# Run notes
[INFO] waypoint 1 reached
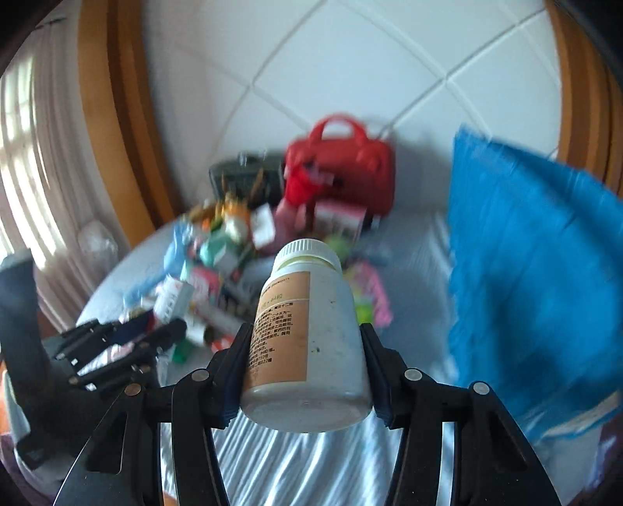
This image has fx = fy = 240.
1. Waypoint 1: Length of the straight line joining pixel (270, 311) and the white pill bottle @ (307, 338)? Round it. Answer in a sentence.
The distance of pixel (270, 311) from the white pill bottle @ (307, 338) is about 1in.
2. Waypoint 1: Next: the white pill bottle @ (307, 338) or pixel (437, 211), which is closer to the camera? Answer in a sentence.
Of the white pill bottle @ (307, 338) and pixel (437, 211), the camera is closer to the white pill bottle @ (307, 338).
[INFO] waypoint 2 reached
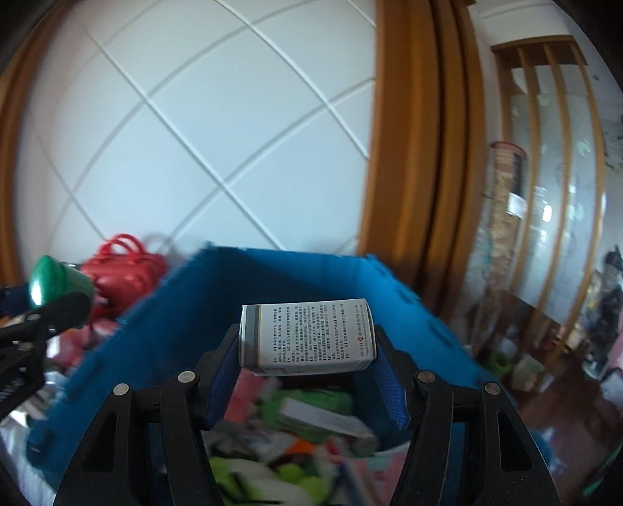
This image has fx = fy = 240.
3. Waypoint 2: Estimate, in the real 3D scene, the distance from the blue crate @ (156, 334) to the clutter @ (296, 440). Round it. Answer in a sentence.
The distance of the blue crate @ (156, 334) from the clutter @ (296, 440) is about 10in.
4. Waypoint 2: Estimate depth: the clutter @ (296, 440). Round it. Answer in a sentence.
From the lens, the clutter @ (296, 440) is about 12in away.
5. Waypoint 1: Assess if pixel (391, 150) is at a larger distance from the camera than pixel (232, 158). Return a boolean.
False
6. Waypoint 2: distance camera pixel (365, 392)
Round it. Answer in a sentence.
Pixel (365, 392) appears at a camera distance of 17in.
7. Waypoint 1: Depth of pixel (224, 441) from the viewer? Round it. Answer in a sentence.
The picture puts pixel (224, 441) at a depth of 10in.
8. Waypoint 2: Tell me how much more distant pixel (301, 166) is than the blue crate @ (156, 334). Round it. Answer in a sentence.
Measured from the camera, pixel (301, 166) sits behind the blue crate @ (156, 334) by 17in.
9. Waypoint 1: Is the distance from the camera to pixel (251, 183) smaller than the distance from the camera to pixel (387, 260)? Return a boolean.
False
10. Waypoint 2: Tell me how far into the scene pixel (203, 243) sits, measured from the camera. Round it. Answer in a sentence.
The distance from the camera to pixel (203, 243) is 28in.
